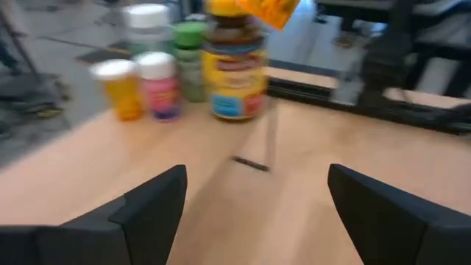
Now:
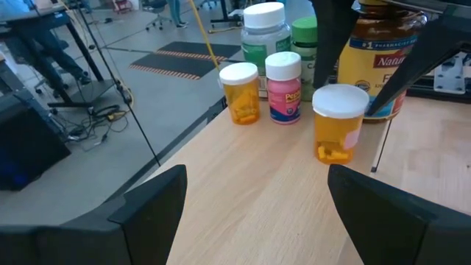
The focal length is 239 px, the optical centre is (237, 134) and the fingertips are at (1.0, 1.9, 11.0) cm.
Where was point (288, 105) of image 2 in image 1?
[159, 103]
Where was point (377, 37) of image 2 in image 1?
[223, 44]
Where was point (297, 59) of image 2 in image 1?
[169, 60]
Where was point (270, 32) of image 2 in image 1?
[150, 33]
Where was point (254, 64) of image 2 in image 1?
[132, 62]
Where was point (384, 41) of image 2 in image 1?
[227, 48]
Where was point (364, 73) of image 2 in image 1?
[215, 75]
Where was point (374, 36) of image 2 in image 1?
[221, 43]
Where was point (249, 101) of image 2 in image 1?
[129, 98]
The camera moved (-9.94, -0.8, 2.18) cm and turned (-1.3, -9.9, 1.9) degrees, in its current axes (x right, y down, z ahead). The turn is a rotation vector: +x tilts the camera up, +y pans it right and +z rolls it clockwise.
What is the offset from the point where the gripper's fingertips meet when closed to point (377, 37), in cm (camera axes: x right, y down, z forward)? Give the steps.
In image 1: (223, 44)
Lens distortion: small
With the camera's turn undone = (223, 44) rotated by (1.3, 9.9, -1.9) degrees = (261, 37)
Shift in x = 261 - 377 = -116 px
Pixels from centre = 261 - 237 = 24 px
Depth = (focal length * move right - pixels from centre * move ahead) / shift = (239 * (-9.94) - 24 * 2.18) / (-116) = (-2375.66 - 52.32) / (-116) = -2427.98 / (-116) = 20.9 cm
Right of the camera: about 12.4 cm
Down from the camera: about -8.6 cm
From the fingertips = (right, down, depth) - fingertips = (12.4, -8.6, 20.9) - (1.0, 1.9, 11.0) = (11.4, -10.5, 9.9) cm
Between the fingers? no
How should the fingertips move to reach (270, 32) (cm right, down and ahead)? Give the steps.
In image 1: (150, 33)
Lens distortion: small
With the camera's turn undone = (150, 33) rotated by (1.3, 9.9, -1.9) degrees = (191, 34)
Shift in x = 191 - 270 = -79 px
Pixels from centre = 191 - 237 = -46 px
Depth = (focal length * move right - pixels from centre * move ahead) / shift = (239 * (-9.94) - (-46) * 2.18) / (-79) = (-2375.66 - (-100.28)) / (-79) = -2275.38 / (-79) = 28.8 cm
Right of the camera = (x - centre x) * depth / focal length = (270 - 237) * 28.8 / 239 = 4.0 cm
Down from the camera = (y - centre y) * depth / focal length = (32 - 134) * 28.8 / 239 = -12.3 cm
From the fingertips = (right, down, depth) - fingertips = (4.0, -12.3, 28.8) - (1.0, 1.9, 11.0) = (3.0, -14.2, 17.8) cm
Between the fingers? no
